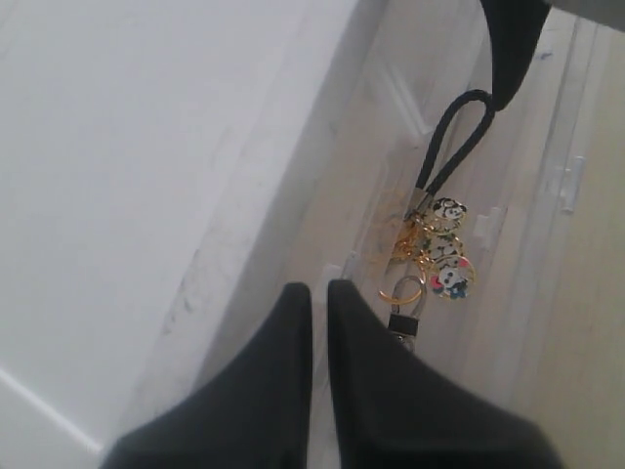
In this picture, how far from the camera is the point at 236,374 in centimetres? Return JSON.
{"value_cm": 7.4}
What's the camera's distance to the point at 269,363 in centimetres? Return JSON.
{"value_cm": 7.7}
Depth to the point at 204,320, please. Measure in centimetres. Return JSON.
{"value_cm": 13.1}
Tell me how far into the scene the point at 360,345 sits, measured from the camera. Measure in centimetres. Return JSON.
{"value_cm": 8.1}
Can you estimate how far the point at 269,363 is from the point at 204,320 in centimetres? Return JSON.
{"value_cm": 5.8}
Looking at this photo, what's the depth of the point at 222,307 in centimetres? Return JSON.
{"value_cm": 13.0}
